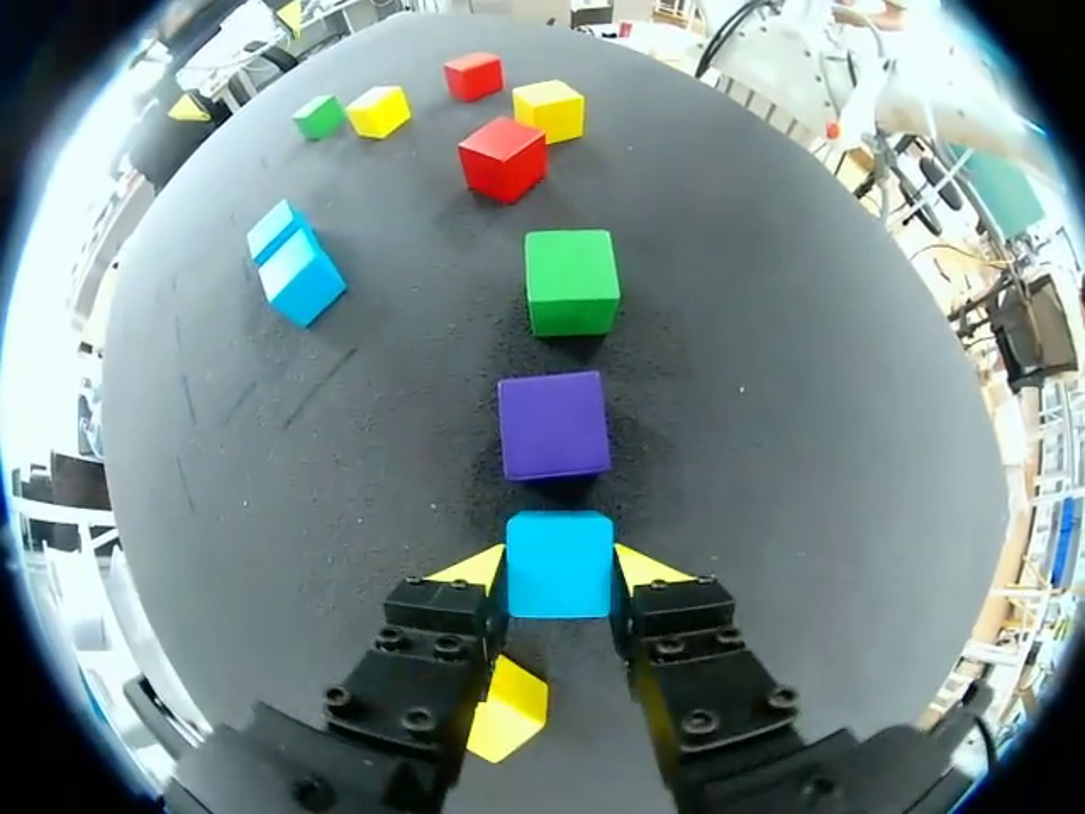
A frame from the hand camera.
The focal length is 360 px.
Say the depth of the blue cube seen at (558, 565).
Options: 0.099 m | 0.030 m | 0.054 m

0.099 m

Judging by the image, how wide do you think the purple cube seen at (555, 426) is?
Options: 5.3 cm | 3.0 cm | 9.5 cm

3.0 cm

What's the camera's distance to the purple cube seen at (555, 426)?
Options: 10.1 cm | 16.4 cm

10.1 cm

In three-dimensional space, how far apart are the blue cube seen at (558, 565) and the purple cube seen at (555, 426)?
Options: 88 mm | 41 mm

41 mm

